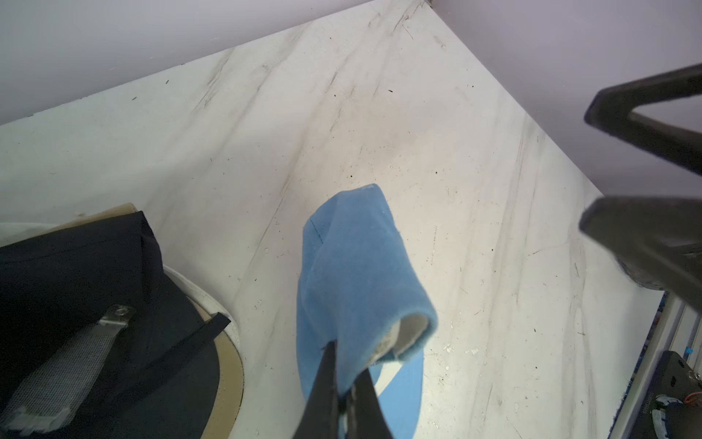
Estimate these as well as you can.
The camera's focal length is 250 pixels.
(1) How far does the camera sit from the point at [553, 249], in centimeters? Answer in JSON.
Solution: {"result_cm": 38.8}
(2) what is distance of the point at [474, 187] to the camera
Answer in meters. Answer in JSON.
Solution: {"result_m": 0.391}
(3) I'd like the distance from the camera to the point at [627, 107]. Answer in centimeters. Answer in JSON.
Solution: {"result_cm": 10.9}
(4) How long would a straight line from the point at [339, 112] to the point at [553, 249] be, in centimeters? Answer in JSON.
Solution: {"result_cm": 39.3}
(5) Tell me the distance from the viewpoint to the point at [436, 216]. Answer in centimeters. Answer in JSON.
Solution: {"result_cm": 35.7}
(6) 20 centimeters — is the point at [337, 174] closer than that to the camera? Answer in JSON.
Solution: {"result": false}
